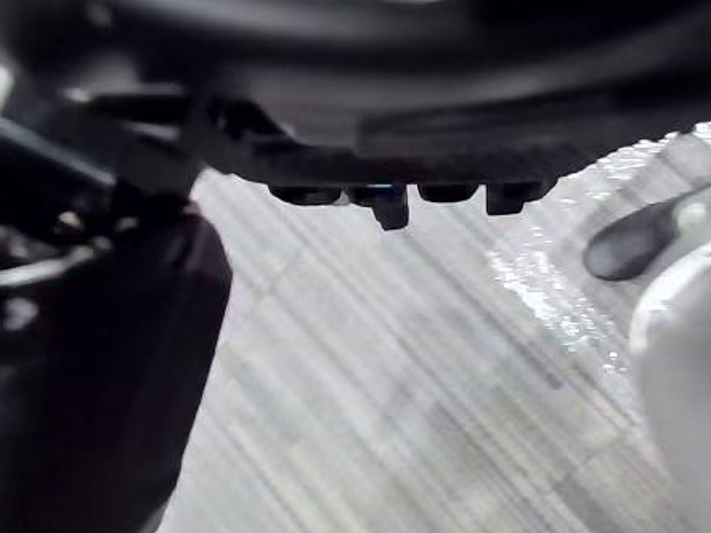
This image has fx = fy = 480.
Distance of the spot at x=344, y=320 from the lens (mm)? 686 millimeters.
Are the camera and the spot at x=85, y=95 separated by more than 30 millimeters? Yep.
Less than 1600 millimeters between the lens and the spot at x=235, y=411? Yep.
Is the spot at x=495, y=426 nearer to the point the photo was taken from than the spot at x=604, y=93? Nope.
